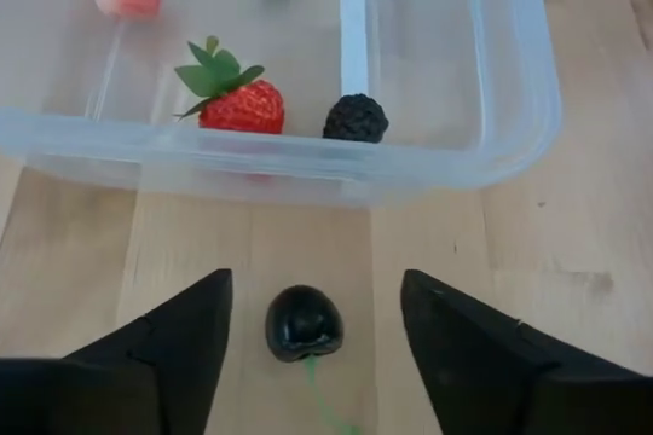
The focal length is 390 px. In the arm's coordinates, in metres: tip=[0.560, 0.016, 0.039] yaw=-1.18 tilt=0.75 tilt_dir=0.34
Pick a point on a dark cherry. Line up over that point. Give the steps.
Dark cherry: pixel (304, 323)
Spot straight below the gripper: (307, 304)
Gap right in the picture ≈ -0.001 m
Gap up in the picture ≈ -0.006 m
Picture right, in the arm's axes = (cos(yaw), sin(yaw)) = (cos(-1.18), sin(-1.18)) = (0.381, -0.925)
Picture up, in the arm's axes = (-sin(yaw), cos(yaw)) = (0.925, 0.381)
Move = gap right × picture right + gap up × picture up = -0.001 × (0.381, -0.925) + (-0.006) × (0.925, 0.381) = (-0.006, -0.001) m
Target = tip + move = (0.560, 0.016) + (-0.006, -0.001) = (0.554, 0.015) m
Distance to move = √((-0.006)² + (-0.001)²) = 0.006 m
Lined up already (within 0.02 m)? 0.006 < 0.02, so yes
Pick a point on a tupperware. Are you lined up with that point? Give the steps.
Tupperware: pixel (518, 109)
Spot straight below the gripper: (307, 304)
Gap right in the picture ≈ 0.049 m
Gap up in the picture ≈ 0.038 m
Picture right, in the arm's axes = (cos(yaw), sin(yaw)) = (cos(-1.18), sin(-1.18)) = (0.381, -0.925)
Picture up, in the arm's axes = (-sin(yaw), cos(yaw)) = (0.925, 0.381)
Move = gap right × picture right + gap up × picture up = 0.049 × (0.381, -0.925) + 0.038 × (0.925, 0.381) = (0.054, -0.031) m
Target = tip + move = (0.560, 0.016) + (0.054, -0.031) = (0.614, -0.015) m
Distance to move = √(0.054² + (-0.031)²) = 0.062 m
Lined up (within 0.02 m)? 0.062 ≥ 0.02, so no
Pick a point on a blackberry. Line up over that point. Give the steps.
Blackberry: pixel (356, 117)
Spot straight below the gripper: (307, 304)
Gap right in the picture ≈ 0.018 m
Gap up in the picture ≈ 0.065 m
Picture right, in the arm's axes = (cos(yaw), sin(yaw)) = (cos(-1.18), sin(-1.18)) = (0.381, -0.925)
Picture up, in the arm's axes = (-sin(yaw), cos(yaw)) = (0.925, 0.381)
Move = gap right × picture right + gap up × picture up = 0.018 × (0.381, -0.925) + 0.065 × (0.925, 0.381) = (0.067, 0.008) m
Target = tip + move = (0.560, 0.016) + (0.067, 0.008) = (0.627, 0.024) m
Distance to move = √(0.067² + 0.008²) = 0.067 m
Lined up already (within 0.02 m)? 0.067 ≥ 0.02, so no
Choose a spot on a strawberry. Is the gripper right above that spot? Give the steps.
Strawberry: pixel (240, 99)
Spot straight below the gripper: (307, 304)
Gap right in the picture ≈ -0.023 m
Gap up in the picture ≈ 0.068 m
Picture right, in the arm's axes = (cos(yaw), sin(yaw)) = (cos(-1.18), sin(-1.18)) = (0.381, -0.925)
Picture up, in the arm's axes = (-sin(yaw), cos(yaw)) = (0.925, 0.381)
Move = gap right × picture right + gap up × picture up = -0.023 × (0.381, -0.925) + 0.068 × (0.925, 0.381) = (0.054, 0.047) m
Target = tip + move = (0.560, 0.016) + (0.054, 0.047) = (0.614, 0.063) m
Distance to move = √(0.054² + 0.047²) = 0.072 m
Lined up (within 0.02 m)? 0.072 ≥ 0.02, so no
